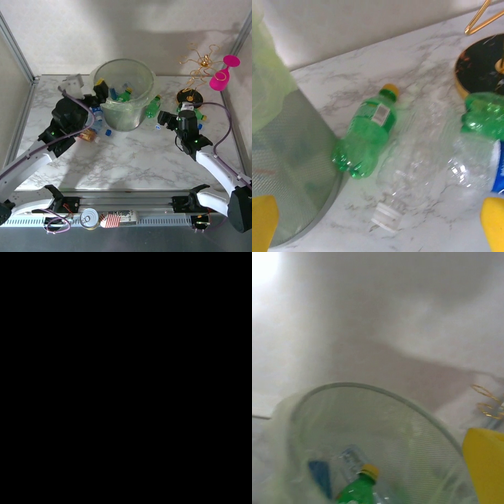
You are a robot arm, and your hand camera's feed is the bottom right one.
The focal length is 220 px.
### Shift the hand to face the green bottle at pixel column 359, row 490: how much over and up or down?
Right 0.8 cm; down 25.0 cm.

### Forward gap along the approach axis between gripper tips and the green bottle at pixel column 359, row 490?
12.8 cm.

